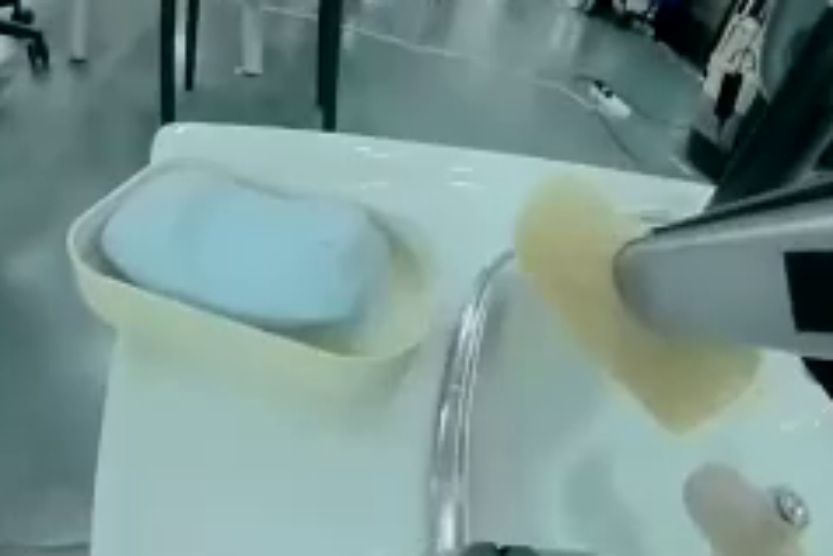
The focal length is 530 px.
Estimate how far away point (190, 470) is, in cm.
11.9
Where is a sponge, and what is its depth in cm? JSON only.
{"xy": [568, 229], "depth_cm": 16.6}
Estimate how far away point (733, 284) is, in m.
0.120
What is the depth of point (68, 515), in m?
0.498
